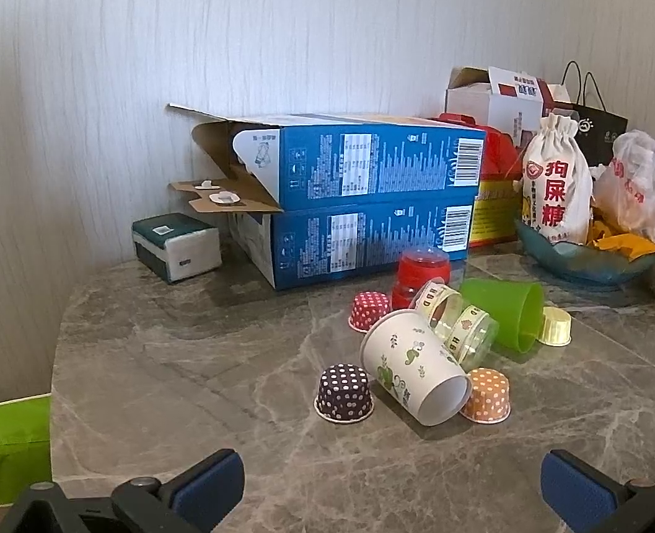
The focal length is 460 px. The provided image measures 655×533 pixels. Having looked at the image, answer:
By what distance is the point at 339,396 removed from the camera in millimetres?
348

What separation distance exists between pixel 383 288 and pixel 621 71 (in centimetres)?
84.1

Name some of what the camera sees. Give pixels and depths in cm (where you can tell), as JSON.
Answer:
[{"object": "grey marble table", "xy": [206, 379], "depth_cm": 40.9}, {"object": "clear cup", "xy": [463, 325]}, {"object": "white paper cup", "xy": [414, 365], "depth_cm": 33.8}, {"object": "green plastic cup", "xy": [504, 311], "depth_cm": 42.3}, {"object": "red jar", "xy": [423, 273]}, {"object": "tissue pack", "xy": [178, 247], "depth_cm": 60.4}]

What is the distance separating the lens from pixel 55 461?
0.998 ft

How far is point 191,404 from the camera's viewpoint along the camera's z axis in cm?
37.5

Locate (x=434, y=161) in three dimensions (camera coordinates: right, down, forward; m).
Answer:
(0.140, -0.145, 0.604)

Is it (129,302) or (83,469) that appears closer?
(83,469)

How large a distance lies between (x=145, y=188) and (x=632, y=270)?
2.422ft

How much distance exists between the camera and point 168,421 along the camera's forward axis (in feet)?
1.170

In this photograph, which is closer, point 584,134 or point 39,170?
point 39,170

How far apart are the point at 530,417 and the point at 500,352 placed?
103 mm

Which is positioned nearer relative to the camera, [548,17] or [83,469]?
[83,469]

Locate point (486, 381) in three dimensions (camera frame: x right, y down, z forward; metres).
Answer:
(0.129, 0.092, 0.352)

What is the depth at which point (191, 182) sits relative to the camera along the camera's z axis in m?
0.710

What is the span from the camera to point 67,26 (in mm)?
549

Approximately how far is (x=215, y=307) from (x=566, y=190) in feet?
1.587

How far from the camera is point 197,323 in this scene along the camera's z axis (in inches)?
20.13

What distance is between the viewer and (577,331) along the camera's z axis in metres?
0.482
